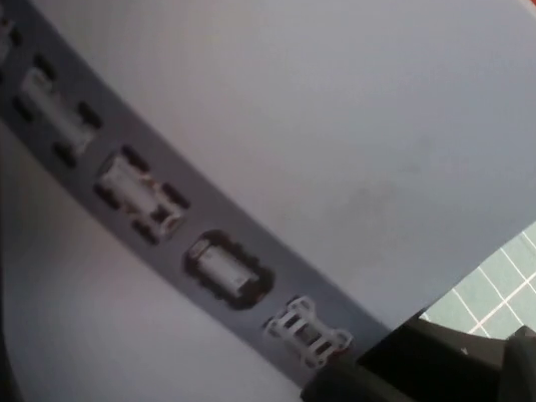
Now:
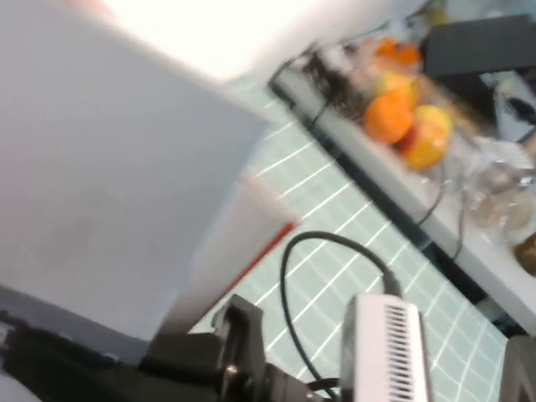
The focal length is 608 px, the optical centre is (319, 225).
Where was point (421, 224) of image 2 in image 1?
out of view
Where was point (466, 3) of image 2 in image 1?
out of view
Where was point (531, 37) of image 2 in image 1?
out of view
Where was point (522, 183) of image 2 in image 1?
out of view
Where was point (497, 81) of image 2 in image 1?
out of view
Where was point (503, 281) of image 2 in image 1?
out of view
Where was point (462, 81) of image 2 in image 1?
out of view
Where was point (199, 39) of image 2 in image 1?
out of view
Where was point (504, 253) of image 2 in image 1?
out of view
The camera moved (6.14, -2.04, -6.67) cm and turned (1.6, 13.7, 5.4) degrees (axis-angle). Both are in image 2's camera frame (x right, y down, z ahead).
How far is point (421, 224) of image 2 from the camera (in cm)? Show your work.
In image 1: out of view, so can't triangulate
Depth ~ 94.4 cm
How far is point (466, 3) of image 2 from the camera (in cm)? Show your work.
In image 1: out of view, so can't triangulate
Depth ~ 153.9 cm
